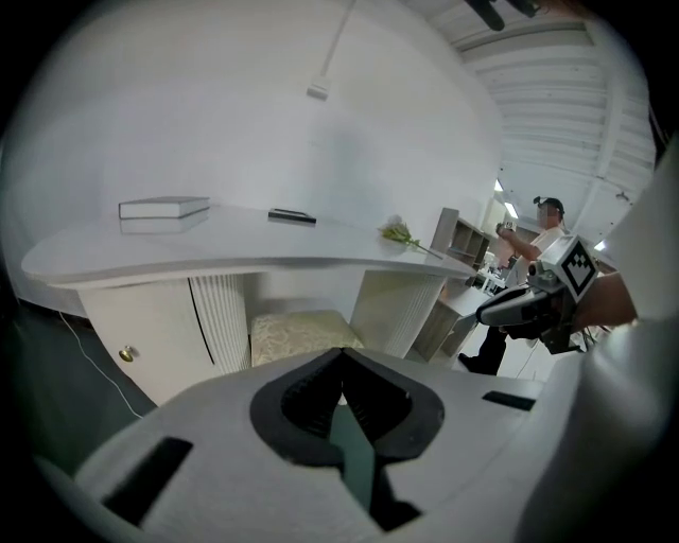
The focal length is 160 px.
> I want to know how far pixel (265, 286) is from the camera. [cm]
Estimated at 75.1 cm.
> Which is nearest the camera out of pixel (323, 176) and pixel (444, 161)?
Pixel (323, 176) is closer.
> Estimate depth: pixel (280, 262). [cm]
The camera is 17.8 cm from pixel (280, 262).
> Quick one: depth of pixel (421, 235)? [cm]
About 105.8 cm from the camera.
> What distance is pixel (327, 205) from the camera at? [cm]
Approximately 71.3 cm.
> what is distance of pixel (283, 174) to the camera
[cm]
58.6 cm or so.
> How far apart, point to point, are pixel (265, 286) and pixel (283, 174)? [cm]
Somewhere around 52.6 cm.
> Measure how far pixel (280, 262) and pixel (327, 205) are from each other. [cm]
It comes to 61.2 cm.
